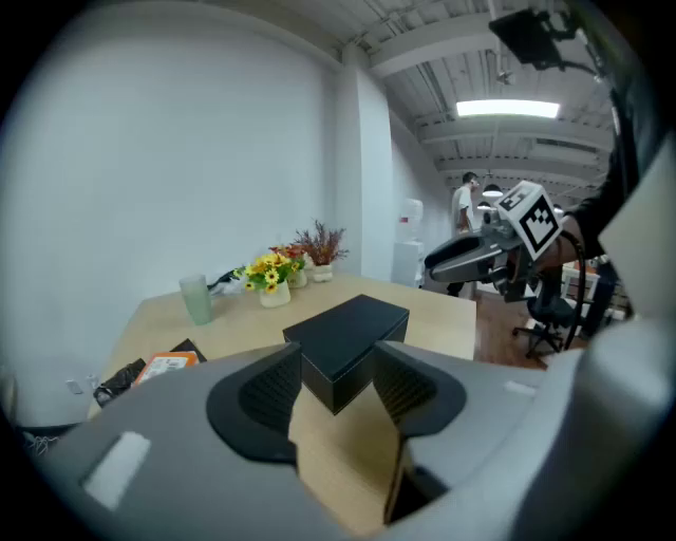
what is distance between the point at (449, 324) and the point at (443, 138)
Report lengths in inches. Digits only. 135.3
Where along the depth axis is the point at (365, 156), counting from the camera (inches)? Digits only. 41.9
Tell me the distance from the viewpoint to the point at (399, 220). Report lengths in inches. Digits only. 63.7
